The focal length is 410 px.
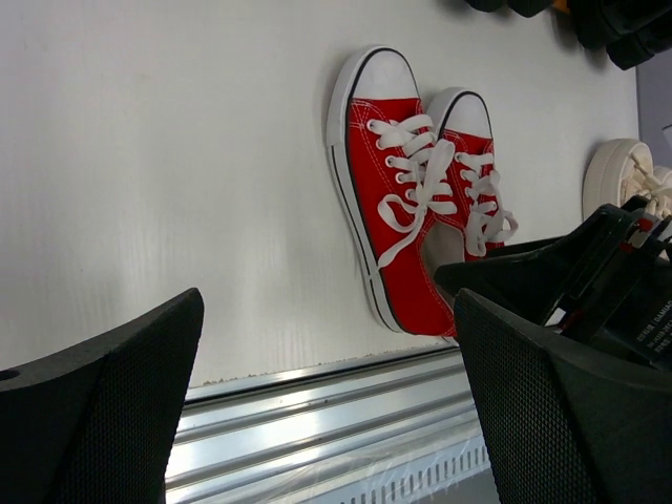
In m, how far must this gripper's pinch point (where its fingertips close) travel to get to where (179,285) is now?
0.175

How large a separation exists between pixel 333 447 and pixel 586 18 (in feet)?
1.872

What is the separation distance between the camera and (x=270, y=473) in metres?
0.318

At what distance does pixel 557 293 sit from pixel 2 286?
0.320 metres

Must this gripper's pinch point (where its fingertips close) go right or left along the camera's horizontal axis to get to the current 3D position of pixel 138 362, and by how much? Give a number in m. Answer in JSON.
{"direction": "left", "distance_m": 0.045}

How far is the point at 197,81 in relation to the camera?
0.297 meters

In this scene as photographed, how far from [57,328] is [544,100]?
56.2 centimetres

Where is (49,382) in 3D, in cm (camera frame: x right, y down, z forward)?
(-5.0, 2.2, 7.1)

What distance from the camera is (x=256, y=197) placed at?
1.045 ft

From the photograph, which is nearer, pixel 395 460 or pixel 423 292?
pixel 423 292

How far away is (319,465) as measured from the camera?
34.0 cm

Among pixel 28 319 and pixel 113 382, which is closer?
pixel 113 382

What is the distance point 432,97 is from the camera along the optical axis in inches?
16.36

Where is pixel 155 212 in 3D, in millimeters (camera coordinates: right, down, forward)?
(-124, -29, 281)

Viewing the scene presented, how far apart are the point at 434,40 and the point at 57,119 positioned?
347 millimetres

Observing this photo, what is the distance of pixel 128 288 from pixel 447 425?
32.6 cm

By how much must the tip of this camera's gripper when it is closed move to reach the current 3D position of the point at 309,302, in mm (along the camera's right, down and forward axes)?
(-19, 22, 190)

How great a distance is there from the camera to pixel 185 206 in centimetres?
29.1

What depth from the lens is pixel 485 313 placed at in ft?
0.401

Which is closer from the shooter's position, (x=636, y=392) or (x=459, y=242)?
(x=636, y=392)

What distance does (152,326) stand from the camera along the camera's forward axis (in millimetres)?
108

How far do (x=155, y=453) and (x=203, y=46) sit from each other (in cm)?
28.5

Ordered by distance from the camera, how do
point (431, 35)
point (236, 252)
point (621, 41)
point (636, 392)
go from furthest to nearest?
point (621, 41) > point (431, 35) > point (236, 252) > point (636, 392)

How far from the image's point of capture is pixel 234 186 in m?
0.309

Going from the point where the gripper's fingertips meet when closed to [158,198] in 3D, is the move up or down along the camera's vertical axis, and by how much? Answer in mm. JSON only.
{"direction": "up", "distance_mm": 56}

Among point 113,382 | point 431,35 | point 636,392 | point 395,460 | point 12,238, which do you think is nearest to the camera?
point 636,392

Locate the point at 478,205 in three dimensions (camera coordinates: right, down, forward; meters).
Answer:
(0.130, -0.045, 0.378)
